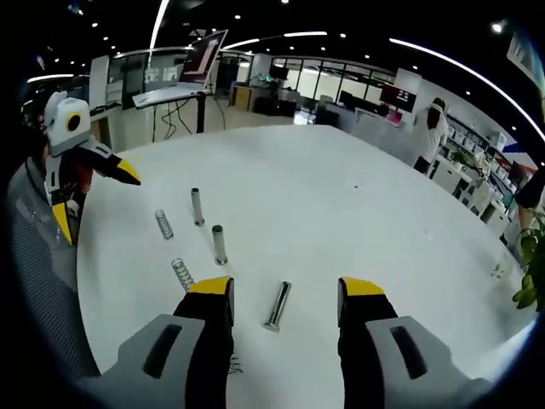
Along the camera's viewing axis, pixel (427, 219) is 373 mm out.
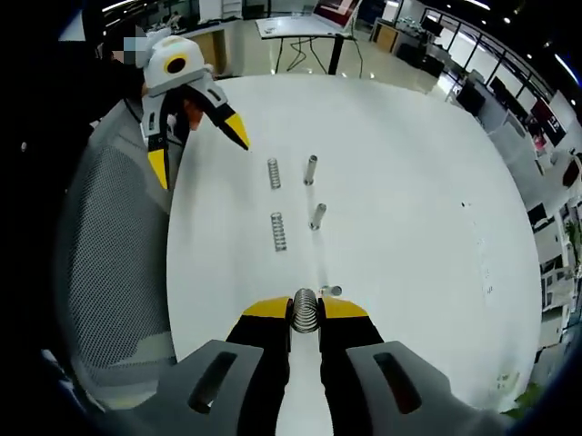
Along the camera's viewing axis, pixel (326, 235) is 268 mm out.
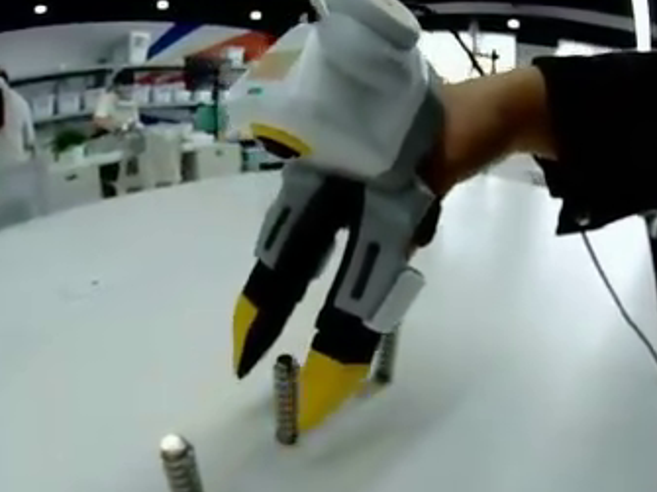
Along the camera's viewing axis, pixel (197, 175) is 3032 mm out.
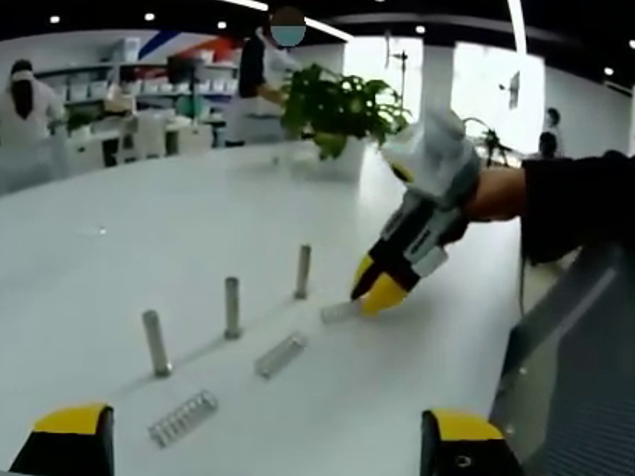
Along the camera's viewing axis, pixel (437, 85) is 4411 mm out.
